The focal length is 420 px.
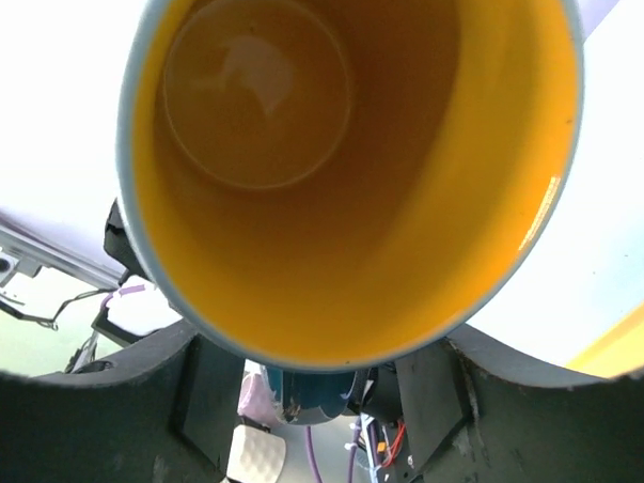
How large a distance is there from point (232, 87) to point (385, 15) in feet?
0.173

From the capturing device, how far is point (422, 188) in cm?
10.9

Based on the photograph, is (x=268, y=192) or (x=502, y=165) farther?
(x=268, y=192)

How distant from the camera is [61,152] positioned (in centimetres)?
68.3

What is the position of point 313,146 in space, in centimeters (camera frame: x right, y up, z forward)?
(-0.3, 3.3, 14.7)

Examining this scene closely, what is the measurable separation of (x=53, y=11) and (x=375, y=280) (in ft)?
2.302

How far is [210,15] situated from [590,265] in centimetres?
43.1

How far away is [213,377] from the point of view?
10.0 centimetres

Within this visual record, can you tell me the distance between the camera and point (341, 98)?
0.144m

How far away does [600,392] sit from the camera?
42 millimetres

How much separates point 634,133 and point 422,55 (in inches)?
18.50

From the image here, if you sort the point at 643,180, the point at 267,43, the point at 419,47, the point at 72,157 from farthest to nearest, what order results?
the point at 72,157 > the point at 643,180 > the point at 267,43 > the point at 419,47

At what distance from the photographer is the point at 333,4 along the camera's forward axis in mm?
118

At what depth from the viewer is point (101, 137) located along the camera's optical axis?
2.204 feet

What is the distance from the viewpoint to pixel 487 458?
0.067m

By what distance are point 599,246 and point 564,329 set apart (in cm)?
9.3

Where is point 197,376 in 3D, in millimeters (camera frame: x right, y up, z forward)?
(-26, -28, 87)

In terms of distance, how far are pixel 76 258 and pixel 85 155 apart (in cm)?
20.6

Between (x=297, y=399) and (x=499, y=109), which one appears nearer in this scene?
(x=499, y=109)

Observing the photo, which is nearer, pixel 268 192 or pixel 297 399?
pixel 297 399

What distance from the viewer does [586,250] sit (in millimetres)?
427

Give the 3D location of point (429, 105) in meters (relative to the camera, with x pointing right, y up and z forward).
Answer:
(0.029, 0.036, 0.111)

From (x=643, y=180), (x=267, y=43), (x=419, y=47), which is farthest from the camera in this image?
(x=643, y=180)
